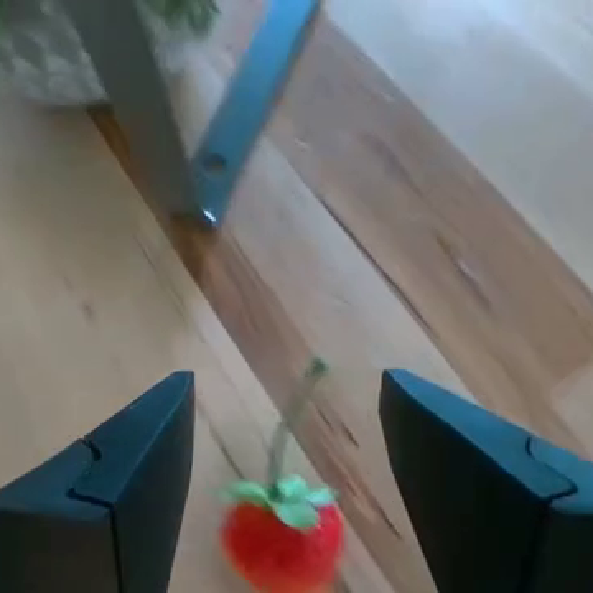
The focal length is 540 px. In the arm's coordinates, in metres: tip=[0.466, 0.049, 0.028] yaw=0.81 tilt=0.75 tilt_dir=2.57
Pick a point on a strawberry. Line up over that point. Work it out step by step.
Strawberry: pixel (280, 532)
Going straight down, the gripper lands at: (308, 411)
Error right in the image ~ -0.008 m
Error up in the image ~ -0.028 m
Image right, in the arm's axes = (cos(yaw), sin(yaw)) = (cos(0.81), sin(0.81)) = (0.689, 0.724)
Image up, in the arm's axes = (-sin(yaw), cos(yaw)) = (-0.724, 0.689)
Move = error right * image right + error up * image up = -0.008 * (0.689, 0.724) + (-0.028) * (-0.724, 0.689) = (0.015, -0.025) m
Goal = tip + move = (0.466, 0.049) + (0.015, -0.025) = (0.481, 0.024) m
Distance to move = sqrt(0.015**2 + (-0.025)**2) = 0.029 m
Lined up already (within 0.02 m)? 0.029 >= 0.02, so no
